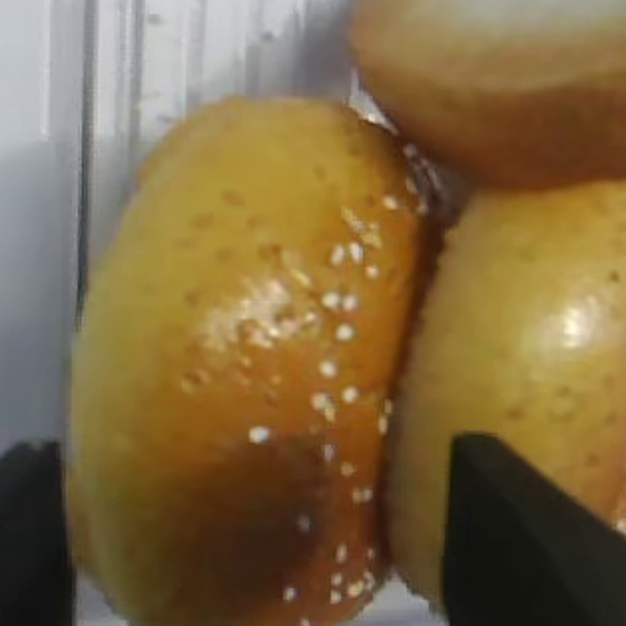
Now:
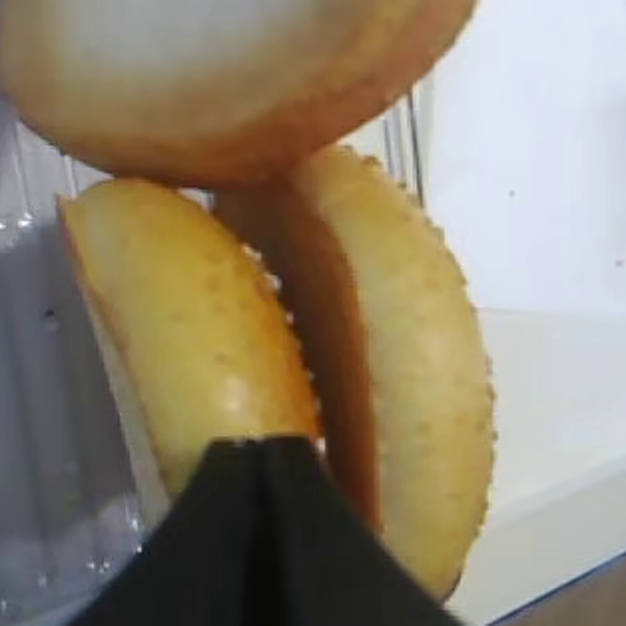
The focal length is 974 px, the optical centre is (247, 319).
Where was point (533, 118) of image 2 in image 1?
out of view
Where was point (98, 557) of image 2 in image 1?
hidden
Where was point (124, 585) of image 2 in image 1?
on the gripper
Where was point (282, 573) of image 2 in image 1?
on the gripper
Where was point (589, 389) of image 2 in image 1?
out of view
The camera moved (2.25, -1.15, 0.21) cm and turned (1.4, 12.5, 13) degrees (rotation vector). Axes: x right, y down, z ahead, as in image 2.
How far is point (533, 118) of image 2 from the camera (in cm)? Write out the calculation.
Match in image 1: out of view, so can't triangulate
Depth ≈ 28.2 cm
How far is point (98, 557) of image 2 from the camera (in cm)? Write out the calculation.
Match in image 1: hidden, so can't triangulate
Depth ≈ 21.7 cm
